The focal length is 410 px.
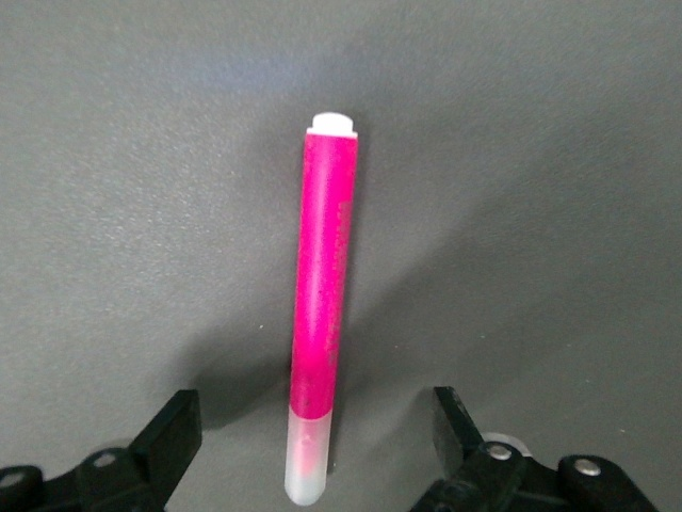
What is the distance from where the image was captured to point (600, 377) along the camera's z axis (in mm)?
157

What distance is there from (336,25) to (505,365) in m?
0.13

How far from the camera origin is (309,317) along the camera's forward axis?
133mm

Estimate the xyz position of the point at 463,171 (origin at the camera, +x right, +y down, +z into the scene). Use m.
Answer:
(0.039, -0.030, 0.137)

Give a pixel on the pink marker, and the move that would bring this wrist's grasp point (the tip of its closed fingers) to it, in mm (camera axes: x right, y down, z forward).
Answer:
[322,309], offset (3, -47, -32)

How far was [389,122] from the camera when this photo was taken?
0.13 m

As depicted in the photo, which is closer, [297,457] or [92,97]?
[92,97]

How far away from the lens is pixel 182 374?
0.490ft

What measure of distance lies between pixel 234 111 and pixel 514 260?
10.6 centimetres

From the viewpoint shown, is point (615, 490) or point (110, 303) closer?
point (615, 490)

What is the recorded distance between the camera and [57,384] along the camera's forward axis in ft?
0.48

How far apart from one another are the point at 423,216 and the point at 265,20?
78mm

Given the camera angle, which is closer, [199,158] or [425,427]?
[199,158]

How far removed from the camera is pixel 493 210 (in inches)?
5.53

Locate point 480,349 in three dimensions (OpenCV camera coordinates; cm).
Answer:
(5.0, 3.3, 15.2)

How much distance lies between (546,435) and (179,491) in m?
0.15

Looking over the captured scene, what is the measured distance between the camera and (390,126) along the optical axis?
0.435 ft

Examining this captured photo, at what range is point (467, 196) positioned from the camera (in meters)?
0.14
